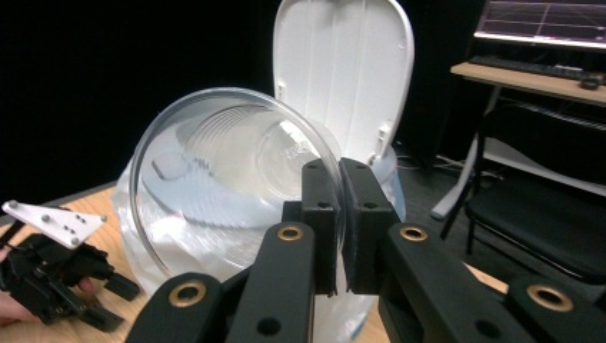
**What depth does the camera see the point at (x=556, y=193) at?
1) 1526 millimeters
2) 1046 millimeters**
2

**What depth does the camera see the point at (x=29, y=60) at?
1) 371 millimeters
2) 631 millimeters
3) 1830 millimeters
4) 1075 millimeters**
4

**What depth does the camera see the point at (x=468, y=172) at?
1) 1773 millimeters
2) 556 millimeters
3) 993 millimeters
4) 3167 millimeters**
1

